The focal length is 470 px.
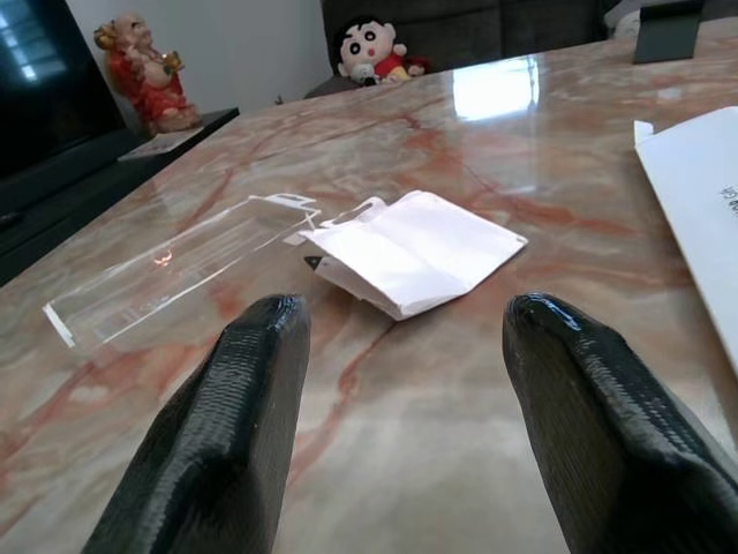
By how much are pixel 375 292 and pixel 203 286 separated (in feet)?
0.484

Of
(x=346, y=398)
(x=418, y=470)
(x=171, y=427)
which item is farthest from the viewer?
(x=346, y=398)

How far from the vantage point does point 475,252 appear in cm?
26.2

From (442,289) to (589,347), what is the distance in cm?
16.5

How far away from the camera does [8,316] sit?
0.359m

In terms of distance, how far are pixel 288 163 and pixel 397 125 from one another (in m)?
0.137

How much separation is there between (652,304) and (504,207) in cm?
12.8

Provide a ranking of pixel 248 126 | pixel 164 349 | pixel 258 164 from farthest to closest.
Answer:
pixel 248 126 > pixel 258 164 > pixel 164 349

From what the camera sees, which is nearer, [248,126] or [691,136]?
[691,136]

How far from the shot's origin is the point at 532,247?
0.267m

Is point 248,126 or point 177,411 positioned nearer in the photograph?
point 177,411

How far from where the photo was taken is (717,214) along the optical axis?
0.224 m

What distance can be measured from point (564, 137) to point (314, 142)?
11.44 inches

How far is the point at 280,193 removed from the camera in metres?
0.439

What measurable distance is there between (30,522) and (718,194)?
344 millimetres

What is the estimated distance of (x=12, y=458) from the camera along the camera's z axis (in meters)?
0.219

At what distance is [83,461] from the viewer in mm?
207

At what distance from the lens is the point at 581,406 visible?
0.067 meters

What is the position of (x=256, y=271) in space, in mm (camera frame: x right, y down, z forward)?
(-79, -4, 316)

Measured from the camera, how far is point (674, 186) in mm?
262

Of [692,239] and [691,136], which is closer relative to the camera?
[692,239]

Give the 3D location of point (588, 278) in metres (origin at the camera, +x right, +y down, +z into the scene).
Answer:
(0.108, 0.000, 0.235)

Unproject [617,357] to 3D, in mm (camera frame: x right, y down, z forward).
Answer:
(35, 11, 67)
